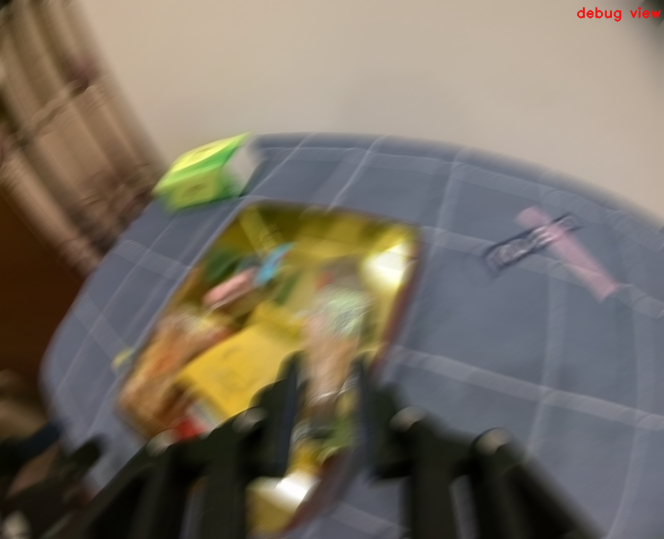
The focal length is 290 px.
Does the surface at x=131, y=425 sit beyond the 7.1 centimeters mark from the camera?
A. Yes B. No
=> A
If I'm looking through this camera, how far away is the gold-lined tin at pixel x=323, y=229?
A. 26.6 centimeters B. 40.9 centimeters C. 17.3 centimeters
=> A
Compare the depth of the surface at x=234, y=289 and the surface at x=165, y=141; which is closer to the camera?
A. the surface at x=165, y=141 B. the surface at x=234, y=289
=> B
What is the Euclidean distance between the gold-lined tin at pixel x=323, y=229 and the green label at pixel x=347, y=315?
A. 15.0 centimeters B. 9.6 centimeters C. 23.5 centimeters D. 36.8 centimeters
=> A
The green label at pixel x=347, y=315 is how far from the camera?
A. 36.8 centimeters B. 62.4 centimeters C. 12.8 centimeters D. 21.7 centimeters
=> C
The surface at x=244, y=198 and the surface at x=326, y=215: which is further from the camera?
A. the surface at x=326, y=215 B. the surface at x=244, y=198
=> B
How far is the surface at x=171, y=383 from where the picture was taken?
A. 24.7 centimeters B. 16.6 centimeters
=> B
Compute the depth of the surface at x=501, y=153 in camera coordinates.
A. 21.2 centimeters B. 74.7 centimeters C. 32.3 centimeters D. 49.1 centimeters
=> C
